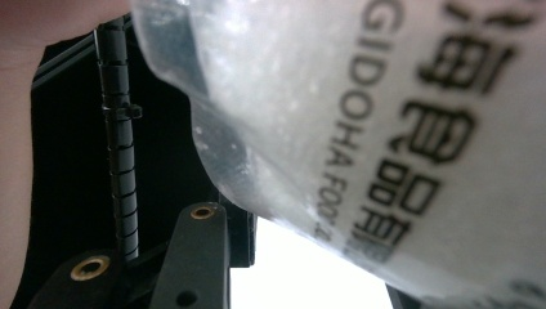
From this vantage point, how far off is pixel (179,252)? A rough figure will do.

around 7 cm

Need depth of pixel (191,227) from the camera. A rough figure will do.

around 7 cm

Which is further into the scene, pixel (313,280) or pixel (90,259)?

pixel (313,280)

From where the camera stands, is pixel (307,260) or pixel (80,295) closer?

pixel (80,295)

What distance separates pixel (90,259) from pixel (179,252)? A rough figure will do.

around 2 cm

